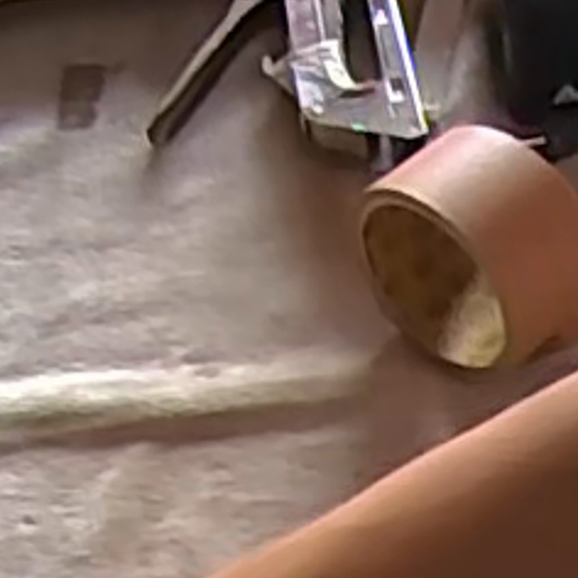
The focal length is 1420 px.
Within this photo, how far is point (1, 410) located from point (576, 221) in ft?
0.792

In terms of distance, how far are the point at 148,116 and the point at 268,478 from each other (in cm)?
20.9

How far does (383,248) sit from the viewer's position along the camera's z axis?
59.2 centimetres

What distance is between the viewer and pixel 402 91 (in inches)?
25.33

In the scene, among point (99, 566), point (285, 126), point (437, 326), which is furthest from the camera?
point (285, 126)

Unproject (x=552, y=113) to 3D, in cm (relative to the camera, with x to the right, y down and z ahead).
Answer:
(12.1, -8.1, 65.6)

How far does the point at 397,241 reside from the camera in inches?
23.27

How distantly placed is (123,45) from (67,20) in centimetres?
3.2

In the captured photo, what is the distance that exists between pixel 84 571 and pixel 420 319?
17.2cm

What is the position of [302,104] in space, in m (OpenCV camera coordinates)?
(0.006, -0.086, 0.659)

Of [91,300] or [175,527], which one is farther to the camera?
[91,300]

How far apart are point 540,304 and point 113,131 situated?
0.240m

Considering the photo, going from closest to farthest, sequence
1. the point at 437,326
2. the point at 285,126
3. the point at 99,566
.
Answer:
the point at 99,566 < the point at 437,326 < the point at 285,126

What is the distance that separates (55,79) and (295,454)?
0.270 metres

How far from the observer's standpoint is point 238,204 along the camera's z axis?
0.643 meters

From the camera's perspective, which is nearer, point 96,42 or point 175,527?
point 175,527

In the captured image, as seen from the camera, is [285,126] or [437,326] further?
[285,126]

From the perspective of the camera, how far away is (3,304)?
620mm

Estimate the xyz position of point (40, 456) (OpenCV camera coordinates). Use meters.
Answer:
(-0.098, 0.066, 0.561)

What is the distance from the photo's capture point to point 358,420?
57.0 centimetres

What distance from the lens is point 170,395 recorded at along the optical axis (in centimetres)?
57.5

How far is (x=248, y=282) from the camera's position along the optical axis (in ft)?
2.030

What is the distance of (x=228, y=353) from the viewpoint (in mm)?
591
